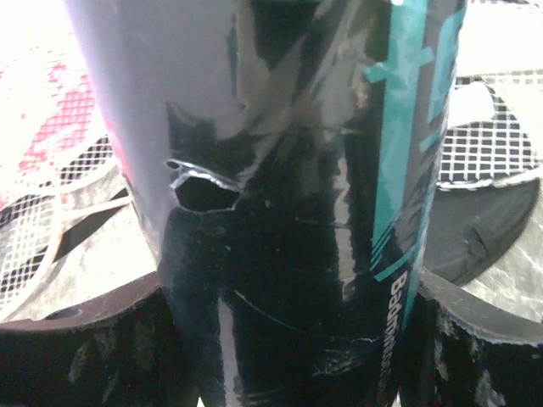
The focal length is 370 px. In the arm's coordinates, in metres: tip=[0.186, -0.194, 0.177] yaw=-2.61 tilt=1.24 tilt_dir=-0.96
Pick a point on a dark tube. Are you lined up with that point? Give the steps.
Dark tube: at (299, 212)
Where the gripper would land, going straight down: (303, 248)
Gap right in the image ≈ 0.023 m
Gap up in the image ≈ -0.015 m, ignoring height (the point only appears above the landing spot because of the viewpoint)
Image right, in the arm's axes = (cos(yaw), sin(yaw)) = (cos(-2.61), sin(-2.61)) = (-0.862, -0.507)
Image up, in the arm's axes = (-sin(yaw), cos(yaw)) = (0.507, -0.862)
Move = gap right * image right + gap up * image up = 0.023 * (-0.862, -0.507) + (-0.015) * (0.507, -0.862) = (-0.027, 0.001) m
Goal = tip + move = (0.186, -0.194) + (-0.027, 0.001) = (0.159, -0.193) m
Length of the move = sqrt((-0.027)^2 + 0.001^2) = 0.027 m
Lined up (within 0.02 m)? 0.027 >= 0.02, so no
